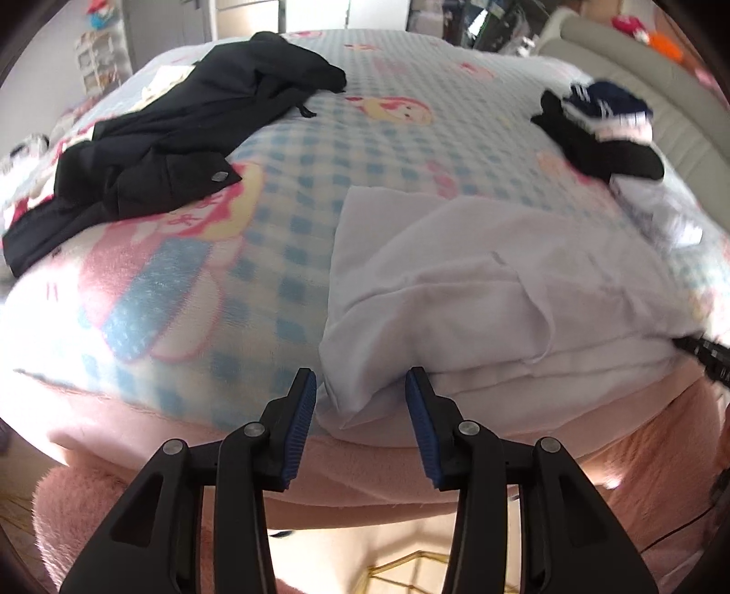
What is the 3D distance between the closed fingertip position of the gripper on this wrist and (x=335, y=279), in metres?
0.05

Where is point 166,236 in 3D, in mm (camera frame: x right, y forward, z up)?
(-108, 128, 38)

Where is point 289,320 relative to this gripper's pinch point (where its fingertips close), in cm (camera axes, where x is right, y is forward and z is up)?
(-3.5, 1.2, 2.6)

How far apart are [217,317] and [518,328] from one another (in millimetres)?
142

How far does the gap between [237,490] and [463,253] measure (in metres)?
0.14

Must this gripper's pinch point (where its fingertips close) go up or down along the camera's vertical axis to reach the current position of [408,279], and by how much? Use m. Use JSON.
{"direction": "up", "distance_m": 0.045}

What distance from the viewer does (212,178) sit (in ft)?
0.61

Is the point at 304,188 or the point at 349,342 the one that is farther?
the point at 304,188

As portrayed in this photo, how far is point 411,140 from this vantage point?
270mm

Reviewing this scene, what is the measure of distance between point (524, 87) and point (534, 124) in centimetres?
32.5

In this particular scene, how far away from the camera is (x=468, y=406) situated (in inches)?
4.61

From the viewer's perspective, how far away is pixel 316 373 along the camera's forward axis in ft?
0.44

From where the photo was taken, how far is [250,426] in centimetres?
7.3

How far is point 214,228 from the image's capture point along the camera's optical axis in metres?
0.15

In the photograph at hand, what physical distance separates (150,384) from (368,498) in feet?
0.42

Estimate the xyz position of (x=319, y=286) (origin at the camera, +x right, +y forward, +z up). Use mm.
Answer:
(-23, 161, 10)

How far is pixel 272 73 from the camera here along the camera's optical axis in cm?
28.1

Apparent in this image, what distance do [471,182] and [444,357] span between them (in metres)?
0.20

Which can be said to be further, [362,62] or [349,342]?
[362,62]

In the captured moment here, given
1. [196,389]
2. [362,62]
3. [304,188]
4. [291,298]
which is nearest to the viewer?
[196,389]

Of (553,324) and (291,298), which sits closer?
(553,324)

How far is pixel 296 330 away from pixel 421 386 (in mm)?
71

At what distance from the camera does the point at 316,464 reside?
118 mm

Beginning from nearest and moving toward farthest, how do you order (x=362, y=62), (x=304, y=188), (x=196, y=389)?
1. (x=196, y=389)
2. (x=304, y=188)
3. (x=362, y=62)

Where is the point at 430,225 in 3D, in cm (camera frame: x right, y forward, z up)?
(4.0, 14.8, 4.3)

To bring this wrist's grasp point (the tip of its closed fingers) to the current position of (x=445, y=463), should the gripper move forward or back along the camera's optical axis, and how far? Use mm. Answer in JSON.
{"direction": "back", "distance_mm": 66}

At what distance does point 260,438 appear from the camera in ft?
0.23
